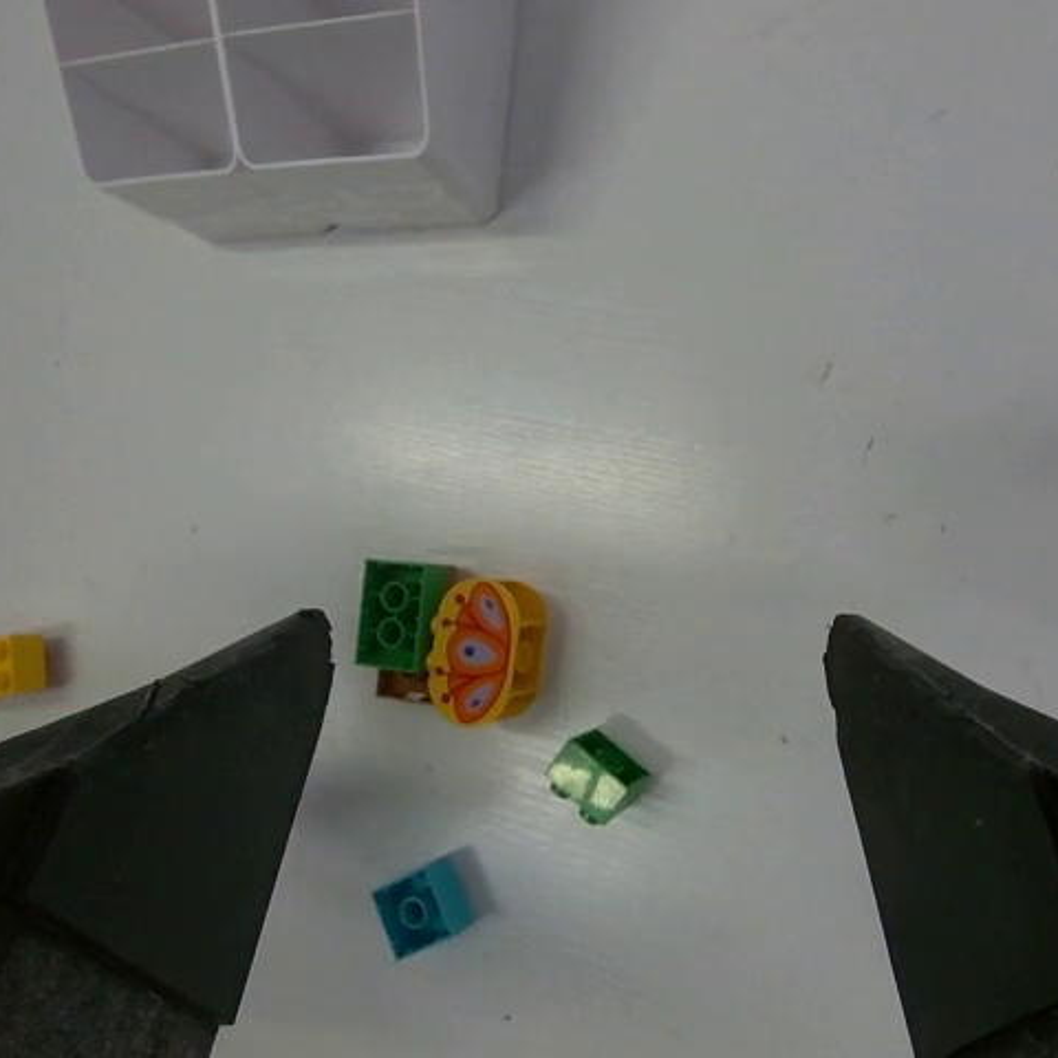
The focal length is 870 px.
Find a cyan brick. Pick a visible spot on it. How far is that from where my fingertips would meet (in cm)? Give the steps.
Where the fingertips would meet: pixel (575, 632), depth ~ 14.9 cm
Cyan brick: pixel (428, 900), depth ~ 37.6 cm
Ahead = object depth - fingertip depth = 37.6 - 14.9 = 22.7 cm
Right of the fingertips ~ -7.2 cm
Down from the fingertips ~ 14.5 cm
Total distance = sqrt(ahead**2 + right**2 + down**2) = sqrt(22.7**2 + (-7.2)**2 + 14.5**2) = 27.9 cm
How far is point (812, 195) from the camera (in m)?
0.369
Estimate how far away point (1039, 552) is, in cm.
32.8
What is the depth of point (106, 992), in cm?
8.5
